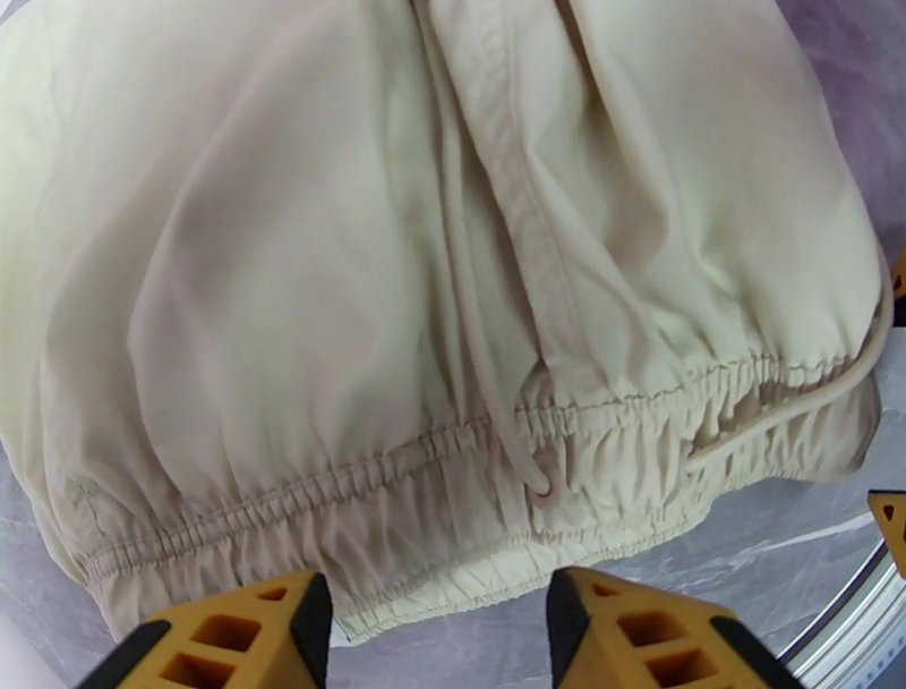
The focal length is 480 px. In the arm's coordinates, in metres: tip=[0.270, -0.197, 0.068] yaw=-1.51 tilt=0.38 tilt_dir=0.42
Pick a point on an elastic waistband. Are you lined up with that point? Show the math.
Elastic waistband: pixel (374, 477)
Spot straight below the gripper: (466, 514)
Offset right in the picture ≈ -0.025 m
Offset up in the picture ≈ 0.012 m
Picture right, in the arm's axes = (cos(yaw), sin(yaw)) = (cos(-1.51), sin(-1.51)) = (0.061, -0.998)
Picture up, in the arm's axes = (-sin(yaw), cos(yaw)) = (0.998, 0.061)
Move = offset right × picture right + offset up × picture up = -0.025 × (0.061, -0.998) + 0.012 × (0.998, 0.061) = (0.010, 0.026) m
Target = tip + move = (0.270, -0.197) + (0.010, 0.026) = (0.280, -0.171) m
Length of the move = √(0.010² + 0.026²) = 0.028 m
Lined up (within 0.02 m)? 0.028 ≥ 0.02, so no
